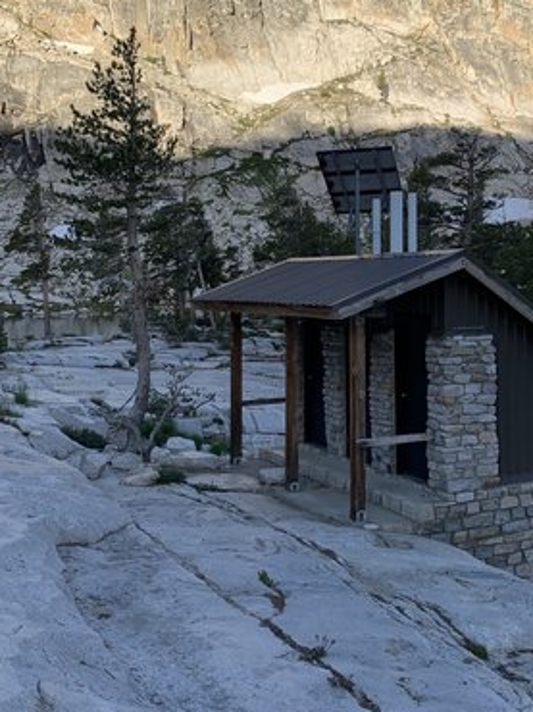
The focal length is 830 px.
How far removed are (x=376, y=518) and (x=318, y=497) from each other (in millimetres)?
1667

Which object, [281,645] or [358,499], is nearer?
[281,645]

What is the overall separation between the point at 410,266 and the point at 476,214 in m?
28.3

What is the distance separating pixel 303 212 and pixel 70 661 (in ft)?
169

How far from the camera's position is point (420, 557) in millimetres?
11295

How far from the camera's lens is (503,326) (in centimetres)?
1317

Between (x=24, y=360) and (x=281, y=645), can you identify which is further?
(x=24, y=360)

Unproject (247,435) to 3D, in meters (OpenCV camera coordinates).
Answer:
(-0.53, 2.16, 23.10)

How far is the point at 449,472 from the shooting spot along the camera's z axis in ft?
42.3

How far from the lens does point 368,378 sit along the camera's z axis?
14.8 m

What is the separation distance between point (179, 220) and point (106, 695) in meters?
46.0

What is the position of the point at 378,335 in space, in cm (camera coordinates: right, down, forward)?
(192, -36, 1440)

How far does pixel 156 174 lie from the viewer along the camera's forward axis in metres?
23.9

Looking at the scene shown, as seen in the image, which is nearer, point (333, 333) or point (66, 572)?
point (66, 572)

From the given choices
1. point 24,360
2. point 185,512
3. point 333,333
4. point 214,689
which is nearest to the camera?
point 214,689

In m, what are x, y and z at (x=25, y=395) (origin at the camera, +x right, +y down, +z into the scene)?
(-6.55, 1.05, 22.77)

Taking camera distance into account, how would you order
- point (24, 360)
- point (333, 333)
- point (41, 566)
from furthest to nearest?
point (24, 360)
point (333, 333)
point (41, 566)

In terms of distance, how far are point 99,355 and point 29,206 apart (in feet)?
80.4

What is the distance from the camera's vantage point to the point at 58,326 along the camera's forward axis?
5853 cm

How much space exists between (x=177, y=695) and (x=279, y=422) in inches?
728

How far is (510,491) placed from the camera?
1318 cm

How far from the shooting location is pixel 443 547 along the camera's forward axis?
39.2 feet

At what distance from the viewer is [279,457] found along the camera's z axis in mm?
17065
